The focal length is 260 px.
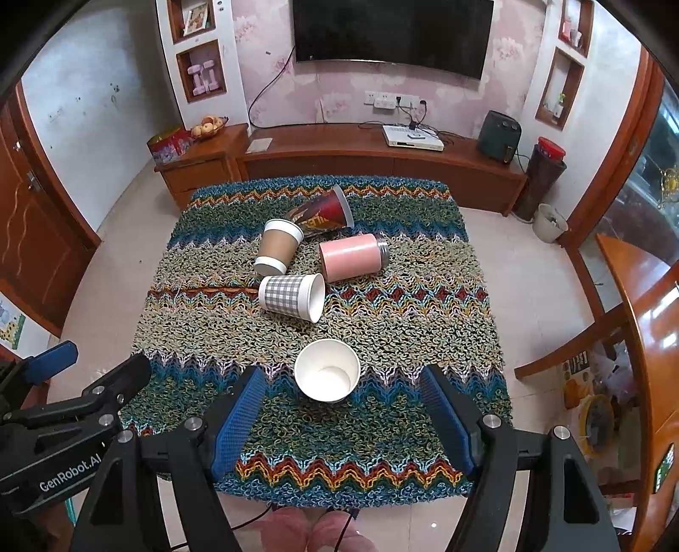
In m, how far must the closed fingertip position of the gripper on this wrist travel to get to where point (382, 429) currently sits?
0.24

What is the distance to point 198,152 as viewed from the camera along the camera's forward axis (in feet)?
3.56

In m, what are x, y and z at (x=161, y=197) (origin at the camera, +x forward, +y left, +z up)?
(1.636, 1.479, 0.831)

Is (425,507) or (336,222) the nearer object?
(336,222)

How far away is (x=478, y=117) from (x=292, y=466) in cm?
197.5

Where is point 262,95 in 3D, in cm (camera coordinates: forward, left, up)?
(119.8, 50.5, 126.1)

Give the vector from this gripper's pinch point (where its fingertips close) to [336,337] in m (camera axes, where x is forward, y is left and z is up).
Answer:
(0.264, 0.012, -0.020)

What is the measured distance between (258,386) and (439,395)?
0.08 m

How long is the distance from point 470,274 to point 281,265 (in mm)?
335

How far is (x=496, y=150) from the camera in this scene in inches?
47.18

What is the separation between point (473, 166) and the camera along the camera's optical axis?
4.020ft

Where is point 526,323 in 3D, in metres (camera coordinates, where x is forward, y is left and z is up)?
(1.122, -0.947, -0.122)

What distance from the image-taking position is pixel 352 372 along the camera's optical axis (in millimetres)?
292

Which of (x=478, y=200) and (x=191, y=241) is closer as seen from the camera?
(x=191, y=241)

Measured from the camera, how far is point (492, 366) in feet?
1.18

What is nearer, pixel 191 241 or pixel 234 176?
pixel 191 241

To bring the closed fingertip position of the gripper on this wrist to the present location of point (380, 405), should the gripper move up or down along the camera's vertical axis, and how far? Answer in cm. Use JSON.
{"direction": "down", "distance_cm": 11.0}

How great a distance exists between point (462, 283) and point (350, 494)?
389 mm

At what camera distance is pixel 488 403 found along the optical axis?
332 millimetres

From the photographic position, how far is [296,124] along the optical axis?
4.638ft

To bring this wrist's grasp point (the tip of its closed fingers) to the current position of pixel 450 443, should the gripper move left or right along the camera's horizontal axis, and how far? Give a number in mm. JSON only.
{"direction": "right", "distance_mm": 37}

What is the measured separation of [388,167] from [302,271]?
1.12 metres

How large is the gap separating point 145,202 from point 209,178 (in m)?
1.03

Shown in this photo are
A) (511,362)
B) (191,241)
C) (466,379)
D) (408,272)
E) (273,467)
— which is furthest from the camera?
(511,362)

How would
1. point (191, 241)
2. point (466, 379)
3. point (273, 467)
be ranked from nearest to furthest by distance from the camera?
1. point (273, 467)
2. point (466, 379)
3. point (191, 241)

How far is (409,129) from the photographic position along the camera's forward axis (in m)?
1.29

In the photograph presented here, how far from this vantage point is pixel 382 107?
1287 mm
